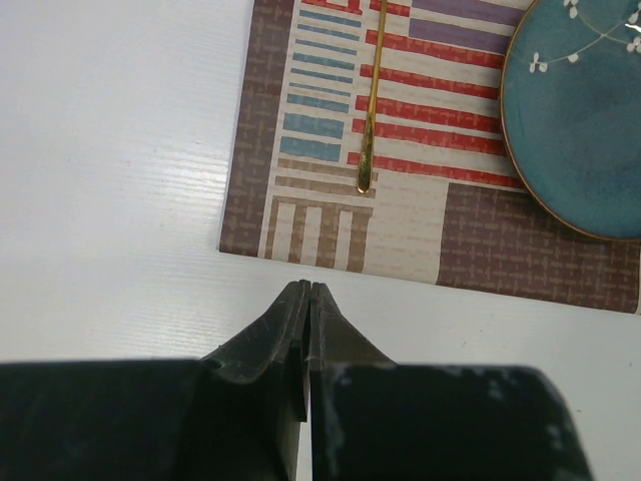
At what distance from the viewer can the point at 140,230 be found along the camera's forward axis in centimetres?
28.3

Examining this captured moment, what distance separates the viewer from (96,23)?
0.274m

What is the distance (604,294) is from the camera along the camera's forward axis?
12.97 inches

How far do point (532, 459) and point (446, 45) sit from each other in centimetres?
33.6

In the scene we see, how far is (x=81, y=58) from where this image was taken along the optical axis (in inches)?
10.77

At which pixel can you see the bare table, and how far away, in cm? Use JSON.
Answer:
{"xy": [120, 150], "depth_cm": 27.9}

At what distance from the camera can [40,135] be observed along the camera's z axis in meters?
0.272

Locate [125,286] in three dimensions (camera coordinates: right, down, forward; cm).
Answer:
(-14.5, 3.0, 28.3)

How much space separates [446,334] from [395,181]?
0.129 metres

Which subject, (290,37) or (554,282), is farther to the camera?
(554,282)

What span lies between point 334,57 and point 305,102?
41 millimetres

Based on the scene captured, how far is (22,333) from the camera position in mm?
275

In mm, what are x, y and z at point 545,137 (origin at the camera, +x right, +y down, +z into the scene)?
(175, -84, 308)

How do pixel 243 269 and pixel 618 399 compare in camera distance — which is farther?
pixel 618 399

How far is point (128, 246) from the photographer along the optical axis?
0.282 meters

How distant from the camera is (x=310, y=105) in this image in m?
0.294

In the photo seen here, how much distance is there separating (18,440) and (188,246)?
269 millimetres
